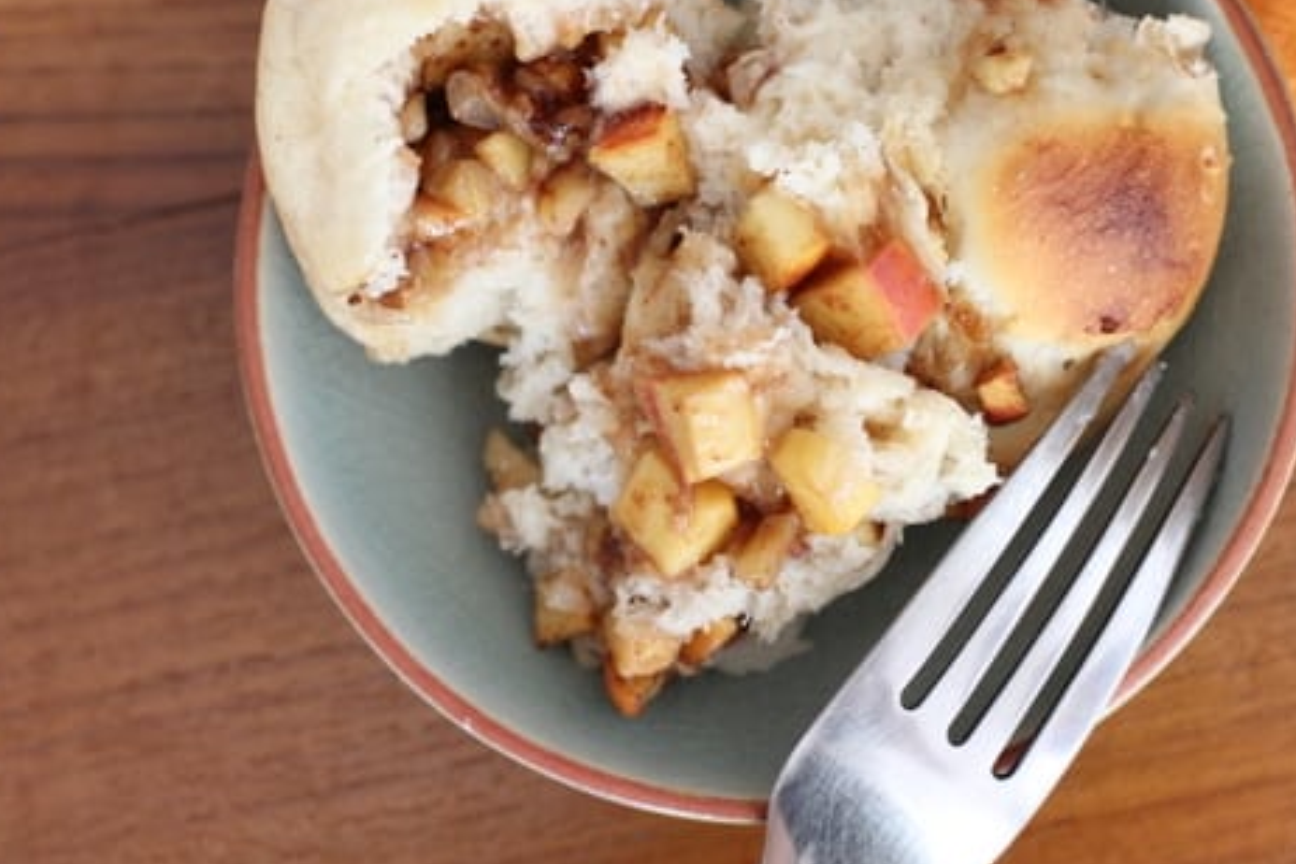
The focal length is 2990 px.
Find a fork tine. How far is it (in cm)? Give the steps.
Pixel: (1120, 632)
Endpoints: (1028, 800), (1227, 419)
Size in pixels = √((1227 - 1028)² + (800 - 419)²) = 430 px
True size ≈ 5.6 cm
Depth = focal length × true size / size in pixels = 2990 × 5.6 / 430 = 38.9 cm
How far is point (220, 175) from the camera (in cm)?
43.5
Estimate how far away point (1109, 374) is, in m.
0.398
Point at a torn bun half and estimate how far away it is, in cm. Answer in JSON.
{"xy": [441, 85], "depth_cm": 38.8}
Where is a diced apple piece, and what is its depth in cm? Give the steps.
Pixel: (871, 301)
Endpoints: (803, 318), (935, 287)
Size in pixels = √((935 - 803)² + (318 - 287)²) = 136 px
True size ≈ 1.7 cm
Depth = focal length × true size / size in pixels = 2990 × 1.7 / 136 = 37.4 cm
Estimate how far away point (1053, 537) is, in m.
0.397
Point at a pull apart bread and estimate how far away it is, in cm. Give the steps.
Pixel: (730, 231)
Endpoints: (267, 172), (1193, 290)
Size in pixels = √((1193 - 267)² + (290 - 172)²) = 933 px
True size ≈ 12.1 cm
Depth = focal length × true size / size in pixels = 2990 × 12.1 / 933 = 38.8 cm
